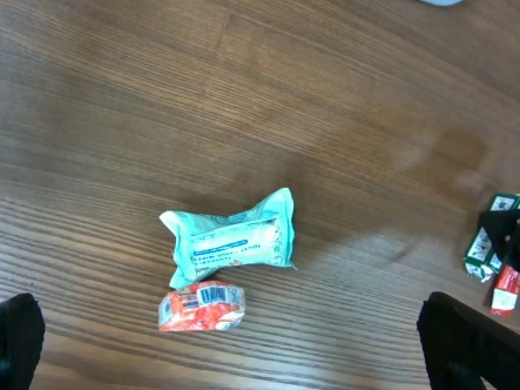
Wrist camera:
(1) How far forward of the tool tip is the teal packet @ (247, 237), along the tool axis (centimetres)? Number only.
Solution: 20.8
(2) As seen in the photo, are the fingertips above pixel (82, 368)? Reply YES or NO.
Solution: YES.
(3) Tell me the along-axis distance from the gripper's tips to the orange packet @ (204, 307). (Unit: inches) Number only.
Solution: 7.0
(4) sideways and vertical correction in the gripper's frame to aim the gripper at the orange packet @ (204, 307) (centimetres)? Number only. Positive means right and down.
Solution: [-2.5, 17.2]
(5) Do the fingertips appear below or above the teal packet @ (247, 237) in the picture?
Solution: Below.
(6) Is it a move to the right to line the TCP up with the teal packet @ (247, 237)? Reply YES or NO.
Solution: YES.
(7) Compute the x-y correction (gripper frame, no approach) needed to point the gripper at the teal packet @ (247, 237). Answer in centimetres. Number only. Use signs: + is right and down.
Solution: [1.2, 12.2]
